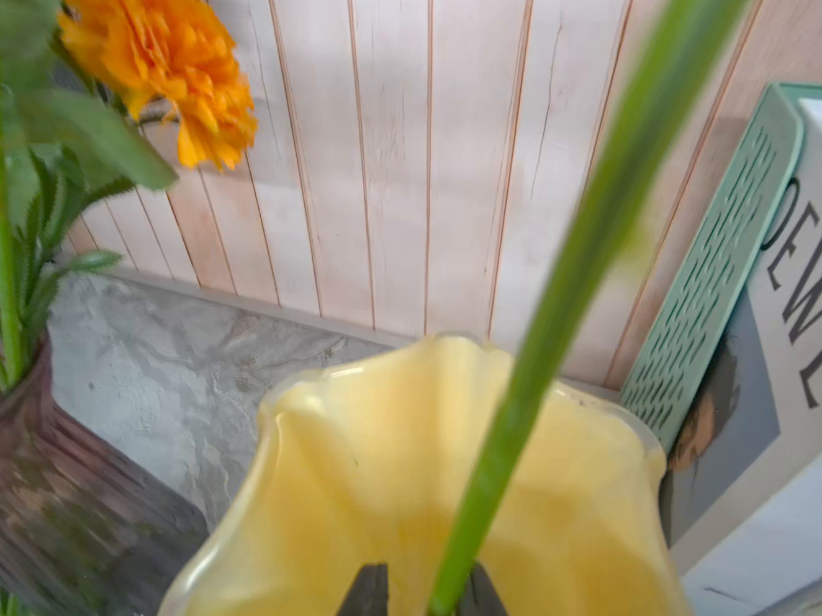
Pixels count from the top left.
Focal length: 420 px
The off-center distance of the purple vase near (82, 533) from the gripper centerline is 0.182m left.
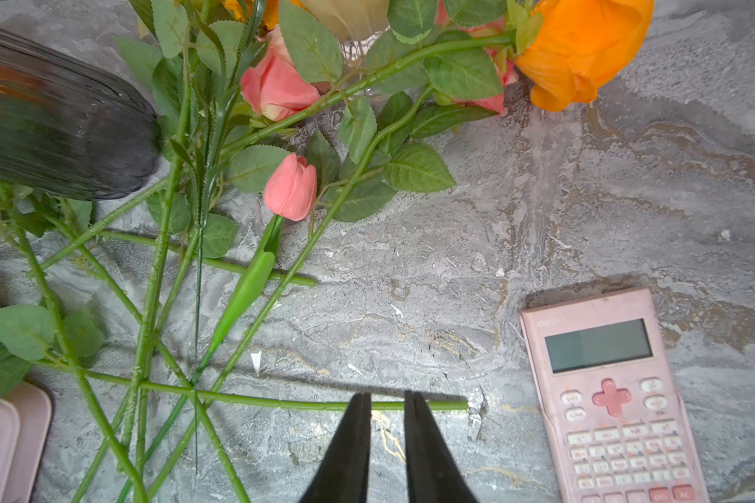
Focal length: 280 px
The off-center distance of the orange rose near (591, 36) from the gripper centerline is 0.104m right.
